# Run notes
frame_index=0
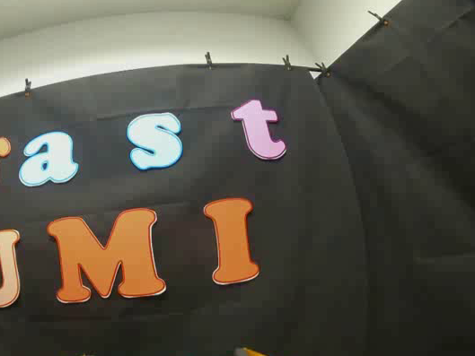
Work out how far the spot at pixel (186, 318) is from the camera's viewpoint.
83.4 cm
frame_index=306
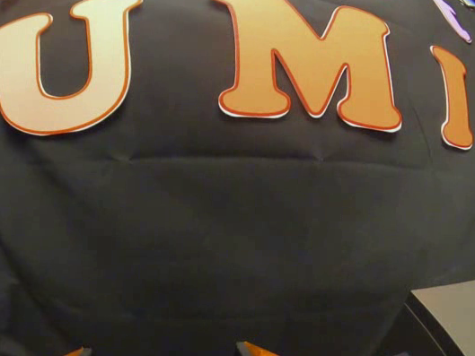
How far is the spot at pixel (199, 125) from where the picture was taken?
47.9 cm
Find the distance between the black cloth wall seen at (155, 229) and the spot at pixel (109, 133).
21.6 cm
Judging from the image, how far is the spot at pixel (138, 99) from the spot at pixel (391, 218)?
56.4 cm
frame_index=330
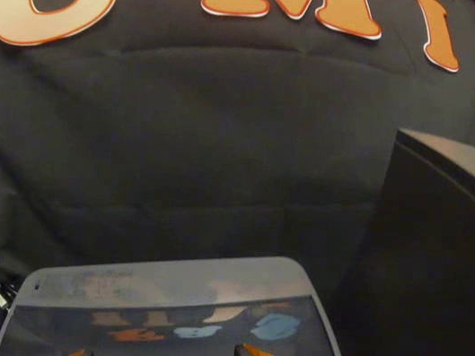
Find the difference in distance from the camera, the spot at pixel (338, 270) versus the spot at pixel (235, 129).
22.8 cm
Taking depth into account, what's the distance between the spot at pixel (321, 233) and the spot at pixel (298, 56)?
48.3 cm
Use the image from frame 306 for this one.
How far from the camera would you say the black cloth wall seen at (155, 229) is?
50.5 cm
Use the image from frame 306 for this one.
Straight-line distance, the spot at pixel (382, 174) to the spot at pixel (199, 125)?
37.5 cm
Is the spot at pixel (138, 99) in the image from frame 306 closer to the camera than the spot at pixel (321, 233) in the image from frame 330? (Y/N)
Y
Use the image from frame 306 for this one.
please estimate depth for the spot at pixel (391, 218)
56.4 cm
